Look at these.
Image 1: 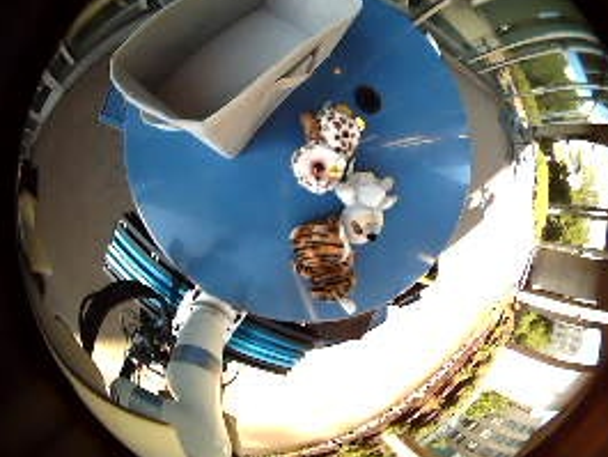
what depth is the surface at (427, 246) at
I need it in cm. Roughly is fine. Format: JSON {"answer_cm": 47}
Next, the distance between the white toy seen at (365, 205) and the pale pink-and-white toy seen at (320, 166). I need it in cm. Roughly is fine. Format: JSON {"answer_cm": 12}
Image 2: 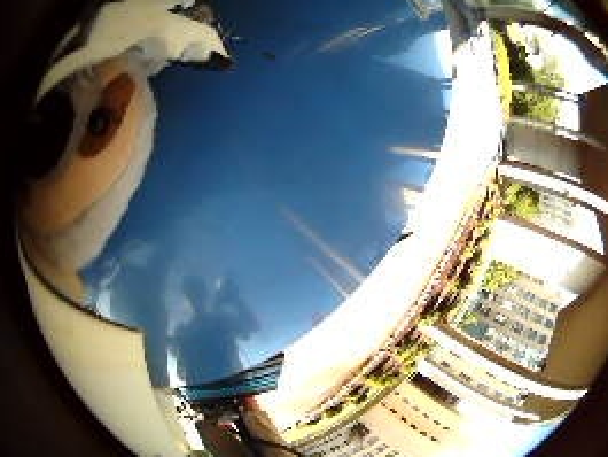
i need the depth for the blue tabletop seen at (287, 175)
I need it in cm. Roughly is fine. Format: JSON {"answer_cm": 13}
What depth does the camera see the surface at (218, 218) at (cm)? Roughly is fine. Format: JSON {"answer_cm": 11}
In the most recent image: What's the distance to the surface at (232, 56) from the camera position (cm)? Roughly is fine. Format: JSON {"answer_cm": 7}
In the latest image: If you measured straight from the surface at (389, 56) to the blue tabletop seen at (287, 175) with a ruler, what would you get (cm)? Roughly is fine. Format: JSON {"answer_cm": 17}
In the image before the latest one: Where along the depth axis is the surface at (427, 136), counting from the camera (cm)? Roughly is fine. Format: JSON {"answer_cm": 39}
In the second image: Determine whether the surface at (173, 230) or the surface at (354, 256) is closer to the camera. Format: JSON {"answer": "surface at (173, 230)"}
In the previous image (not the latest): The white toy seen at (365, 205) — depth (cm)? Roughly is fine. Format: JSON {"answer_cm": 31}
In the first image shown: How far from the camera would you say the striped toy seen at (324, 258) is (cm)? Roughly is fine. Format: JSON {"answer_cm": 30}
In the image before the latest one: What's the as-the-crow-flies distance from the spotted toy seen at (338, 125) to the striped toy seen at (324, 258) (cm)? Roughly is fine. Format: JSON {"answer_cm": 23}
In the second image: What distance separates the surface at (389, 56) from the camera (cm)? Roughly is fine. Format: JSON {"answer_cm": 11}
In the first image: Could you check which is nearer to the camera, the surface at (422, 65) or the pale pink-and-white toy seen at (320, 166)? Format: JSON {"answer": "pale pink-and-white toy seen at (320, 166)"}
